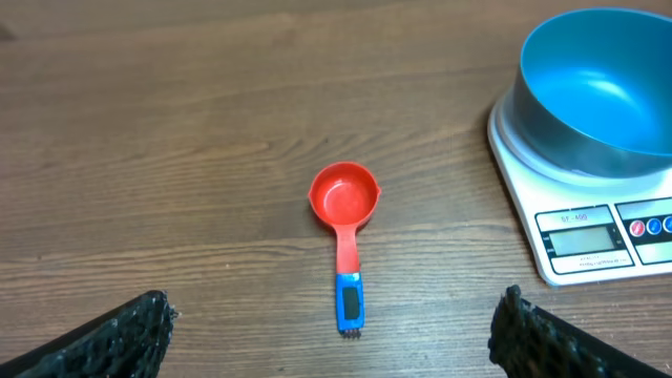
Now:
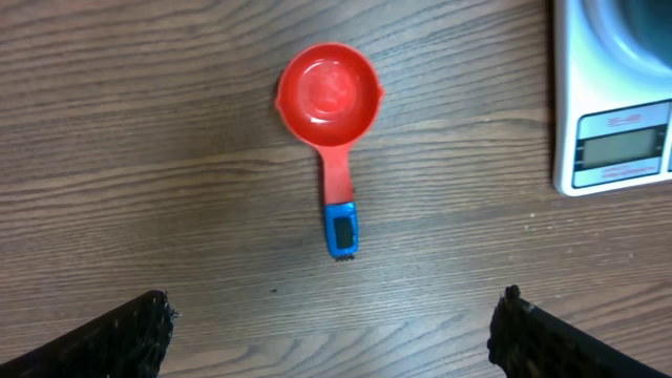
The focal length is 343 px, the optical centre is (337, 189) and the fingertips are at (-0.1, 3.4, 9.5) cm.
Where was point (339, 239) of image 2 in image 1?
[347, 310]
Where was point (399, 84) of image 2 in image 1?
[396, 200]
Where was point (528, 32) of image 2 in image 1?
[483, 172]
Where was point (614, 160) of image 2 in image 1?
[584, 251]
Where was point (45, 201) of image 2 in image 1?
[128, 266]
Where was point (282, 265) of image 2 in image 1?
[293, 340]
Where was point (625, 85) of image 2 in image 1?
[562, 193]
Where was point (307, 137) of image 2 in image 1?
[326, 218]
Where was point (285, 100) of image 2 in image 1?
[314, 195]
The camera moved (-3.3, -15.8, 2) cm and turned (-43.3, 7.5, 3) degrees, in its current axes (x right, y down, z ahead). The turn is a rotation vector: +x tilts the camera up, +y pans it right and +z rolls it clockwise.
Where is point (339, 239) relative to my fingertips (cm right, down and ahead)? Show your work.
In image 1: (347, 310)
Lens distortion: small
With the camera's turn undone = (347, 310) rotated by (43.3, -7.5, -3) degrees = (299, 37)
Disparity in y = 37 - 239 = -202 px
Pixels from centre = 37 - 189 = -152 px
Depth = (focal length * move down - pixels from centre * move ahead) / disparity = (343 * (-15.8) - (-152) * 2) / (-202) = (-5419.4 - (-304)) / (-202) = -5115.4 / (-202) = 25.3 cm
Right of the camera = (x - centre x) * depth / focal length = (339 - 337) * 25.3 / 343 = 0.1 cm
Down from the camera = (y - centre y) * depth / focal length = (239 - 189) * 25.3 / 343 = 3.7 cm
Offset = (right, down, depth) - fingertips = (0.1, 3.7, 25.3) - (-0.1, 3.4, 9.5) = (0.2, 0.3, 15.8) cm
Between the fingers? no
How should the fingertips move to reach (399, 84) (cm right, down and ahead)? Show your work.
In image 1: (396, 200)
Lens distortion: small
With the camera's turn undone = (396, 200) rotated by (43.3, -7.5, -3) degrees = (352, -115)
Disparity in y = -115 - 84 = -199 px
Pixels from centre = -115 - 189 = -304 px
Depth = (focal length * move down - pixels from centre * move ahead) / disparity = (343 * (-15.8) - (-304) * 2) / (-199) = (-5419.4 - (-608)) / (-199) = -4811.4 / (-199) = 24.2 cm
Right of the camera = (x - centre x) * depth / focal length = (399 - 337) * 24.2 / 343 = 4.4 cm
Down from the camera = (y - centre y) * depth / focal length = (84 - 189) * 24.2 / 343 = -7.4 cm
Offset = (right, down, depth) - fingertips = (4.4, -7.4, 24.2) - (-0.1, 3.4, 9.5) = (4.5, -10.8, 14.7) cm
Between the fingers? no
